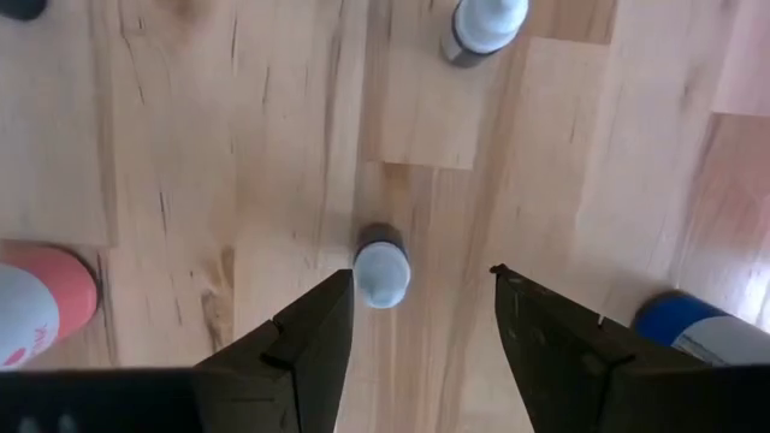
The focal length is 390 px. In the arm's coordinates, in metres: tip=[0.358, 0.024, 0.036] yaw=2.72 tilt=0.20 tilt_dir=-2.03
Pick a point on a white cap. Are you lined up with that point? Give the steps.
White cap: at (381, 271)
Going straight down, the gripper lands at: (417, 247)
Offset right in the image ~ -0.013 m
Offset up in the image ~ 0.001 m
Image right, in the arm's axes = (cos(yaw), sin(yaw)) = (cos(2.72), sin(2.72)) = (-0.912, 0.409)
Image up, in the arm's axes = (-sin(yaw), cos(yaw)) = (-0.409, -0.912)
Move = offset right * image right + offset up * image up = -0.013 * (-0.912, 0.409) + 0.001 * (-0.409, -0.912) = (0.011, -0.006) m
New position = tip + move = (0.358, 0.024) + (0.011, -0.006) = (0.369, 0.018) m
Distance to move = sqrt(0.011**2 + (-0.006)**2) = 0.013 m
Lined up (within 0.02 m)? 0.013 < 0.02, so yes
